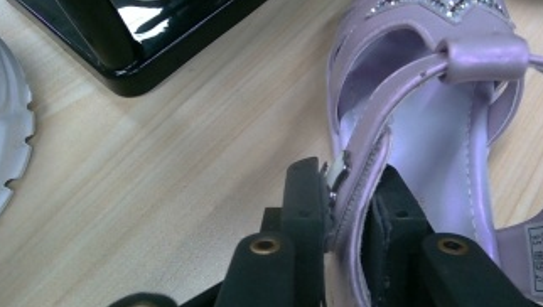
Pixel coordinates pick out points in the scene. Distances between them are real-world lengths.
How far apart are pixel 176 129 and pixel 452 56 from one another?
118mm

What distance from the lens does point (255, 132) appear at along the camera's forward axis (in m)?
0.156

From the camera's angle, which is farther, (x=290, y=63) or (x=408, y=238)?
(x=290, y=63)

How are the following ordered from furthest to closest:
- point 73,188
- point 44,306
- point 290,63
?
point 290,63, point 73,188, point 44,306

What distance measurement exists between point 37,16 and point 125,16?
4.3 cm

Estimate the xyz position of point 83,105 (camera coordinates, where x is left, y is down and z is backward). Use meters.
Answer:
(0.084, -0.021, -0.172)

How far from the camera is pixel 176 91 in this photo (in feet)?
0.560

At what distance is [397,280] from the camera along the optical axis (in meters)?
0.072

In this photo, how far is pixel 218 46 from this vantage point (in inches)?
7.17

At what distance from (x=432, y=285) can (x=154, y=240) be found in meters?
0.106

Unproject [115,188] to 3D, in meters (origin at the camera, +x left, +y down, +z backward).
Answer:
(0.061, 0.014, -0.150)

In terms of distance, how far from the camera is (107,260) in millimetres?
137

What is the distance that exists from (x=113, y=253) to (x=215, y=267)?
0.124ft

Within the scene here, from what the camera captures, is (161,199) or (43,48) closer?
(161,199)

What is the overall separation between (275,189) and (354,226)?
2.61 inches

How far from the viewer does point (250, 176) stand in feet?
0.483

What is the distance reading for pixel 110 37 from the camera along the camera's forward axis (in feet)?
0.499

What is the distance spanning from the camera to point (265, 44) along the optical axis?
18.0cm

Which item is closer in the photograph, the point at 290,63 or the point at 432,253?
the point at 432,253

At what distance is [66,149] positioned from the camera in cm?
16.1

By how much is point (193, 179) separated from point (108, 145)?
0.041 meters

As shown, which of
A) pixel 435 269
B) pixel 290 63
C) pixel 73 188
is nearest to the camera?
pixel 435 269

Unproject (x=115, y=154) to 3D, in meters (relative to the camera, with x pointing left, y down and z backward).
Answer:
(0.064, 0.001, -0.158)
